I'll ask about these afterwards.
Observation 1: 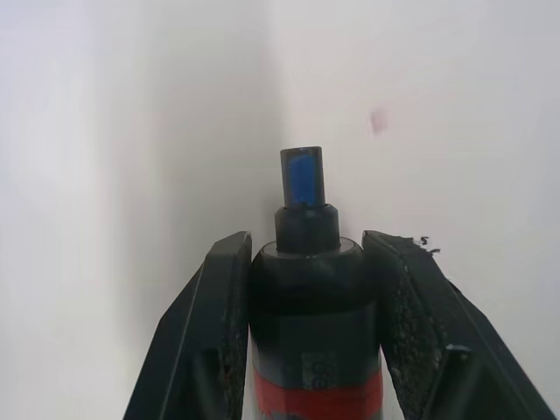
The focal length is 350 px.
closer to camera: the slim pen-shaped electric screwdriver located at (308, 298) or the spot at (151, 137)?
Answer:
the slim pen-shaped electric screwdriver located at (308, 298)
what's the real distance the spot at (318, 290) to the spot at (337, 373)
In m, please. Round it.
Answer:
0.02 m
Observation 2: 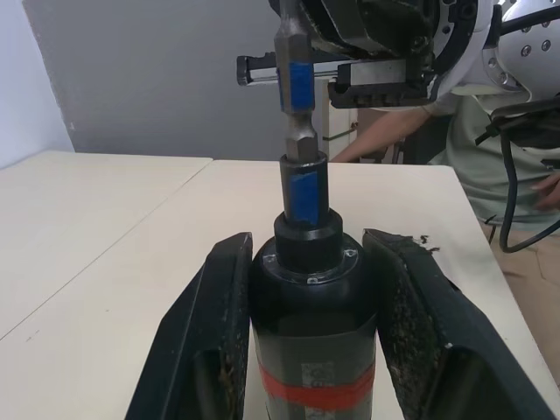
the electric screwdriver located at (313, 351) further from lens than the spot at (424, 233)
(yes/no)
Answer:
no
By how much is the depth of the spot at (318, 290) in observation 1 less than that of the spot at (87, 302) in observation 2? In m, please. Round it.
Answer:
0.22 m
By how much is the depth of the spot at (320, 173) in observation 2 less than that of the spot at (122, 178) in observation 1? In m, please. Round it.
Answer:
0.07 m
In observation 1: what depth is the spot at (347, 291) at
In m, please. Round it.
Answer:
0.08 m
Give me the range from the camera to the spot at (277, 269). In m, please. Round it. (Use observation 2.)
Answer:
0.08 m
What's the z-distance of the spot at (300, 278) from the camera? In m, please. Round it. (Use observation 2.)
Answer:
0.08 m
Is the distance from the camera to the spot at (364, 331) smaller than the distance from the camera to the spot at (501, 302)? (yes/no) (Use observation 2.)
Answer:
yes
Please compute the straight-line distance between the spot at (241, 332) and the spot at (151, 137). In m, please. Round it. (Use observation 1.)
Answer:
0.10 m
